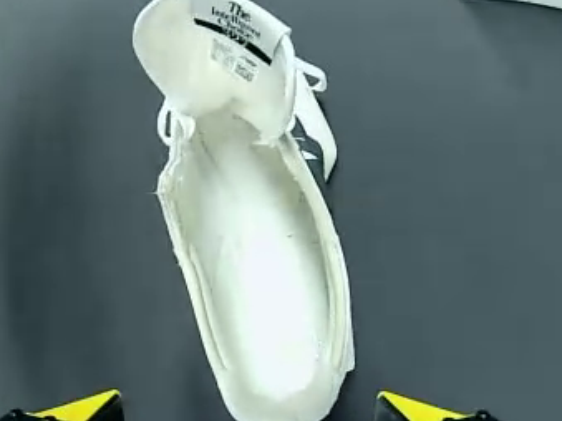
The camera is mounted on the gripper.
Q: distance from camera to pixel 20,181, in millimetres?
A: 285 millimetres
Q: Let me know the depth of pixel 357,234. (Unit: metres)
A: 0.245 metres
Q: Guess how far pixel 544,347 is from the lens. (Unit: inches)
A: 8.3 inches
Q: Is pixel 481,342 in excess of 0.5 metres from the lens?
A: no
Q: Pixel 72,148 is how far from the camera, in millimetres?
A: 286 millimetres
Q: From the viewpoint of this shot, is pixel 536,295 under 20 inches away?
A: yes
